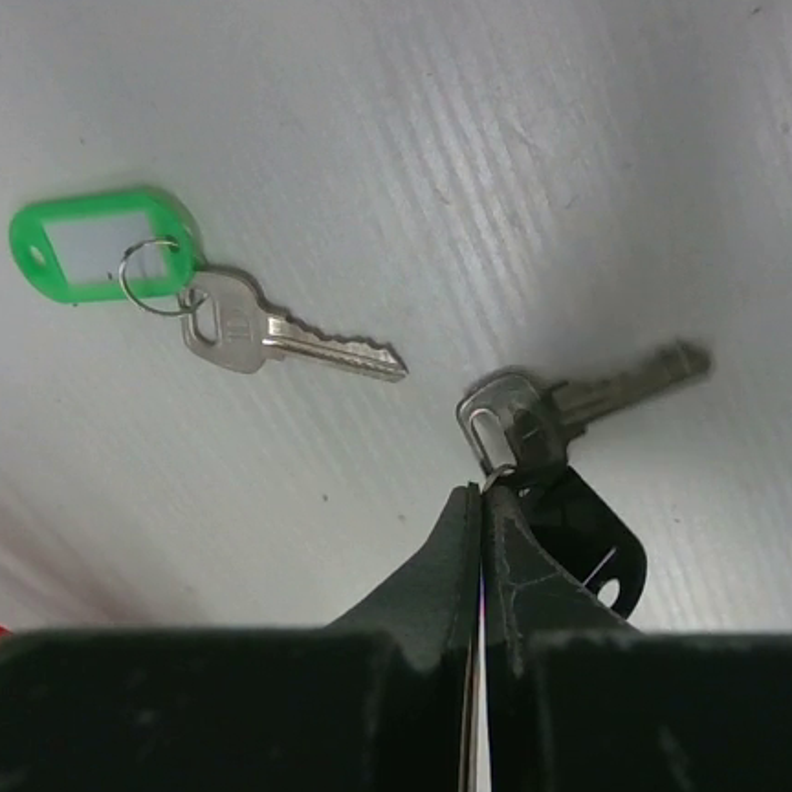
Question: If this photo were flipped top-to-bottom, would the small silver metal key @ (532, 417) be to the right or left of the green-tagged key @ (72, 242)?
Answer: right

Question: In the camera image, which way should you not move to go from the green-tagged key @ (72, 242) toward the small silver metal key @ (532, 417), right or left?
Answer: left

